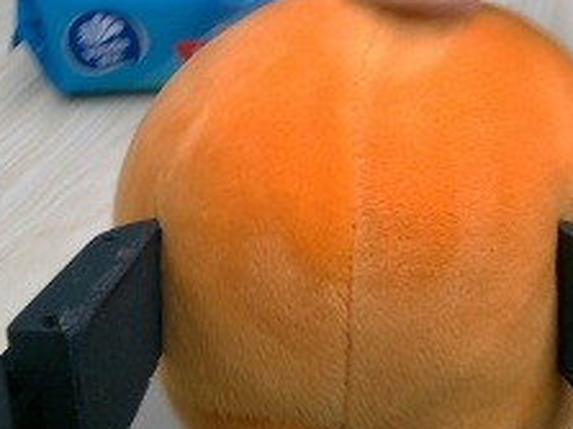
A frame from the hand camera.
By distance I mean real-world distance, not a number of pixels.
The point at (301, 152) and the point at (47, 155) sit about 20 centimeters from each other.
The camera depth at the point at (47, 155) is 25 centimeters.
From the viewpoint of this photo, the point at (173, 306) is 9 centimeters away.
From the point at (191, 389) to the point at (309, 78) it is 5 centimeters.
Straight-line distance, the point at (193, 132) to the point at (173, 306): 3 centimeters.
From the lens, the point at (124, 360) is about 8 centimeters away.
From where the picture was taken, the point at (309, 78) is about 8 centimeters away.
